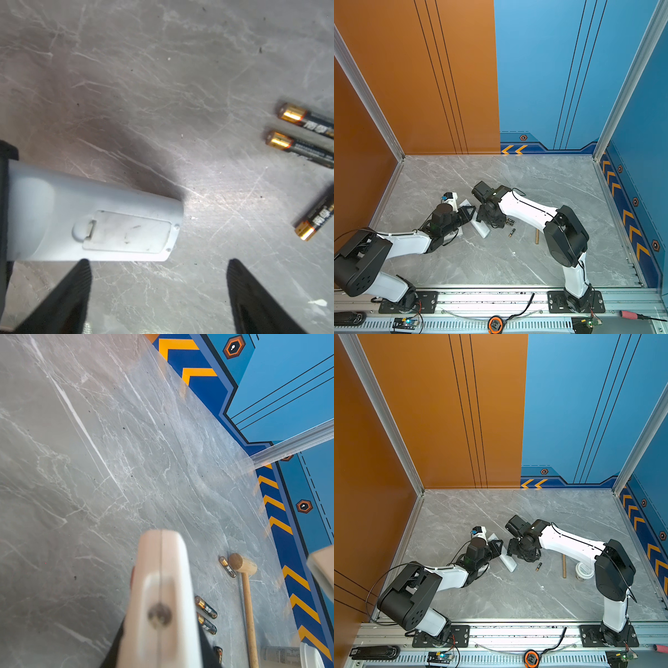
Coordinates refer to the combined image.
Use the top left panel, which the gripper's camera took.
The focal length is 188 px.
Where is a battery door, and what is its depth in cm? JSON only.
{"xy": [129, 231], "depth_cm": 12.9}
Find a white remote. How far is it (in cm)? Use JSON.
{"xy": [80, 214], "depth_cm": 11.0}
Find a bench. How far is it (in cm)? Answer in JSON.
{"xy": [132, 72], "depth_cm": 14.3}
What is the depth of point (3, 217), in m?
0.09
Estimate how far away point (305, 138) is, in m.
0.13
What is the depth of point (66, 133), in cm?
17.4
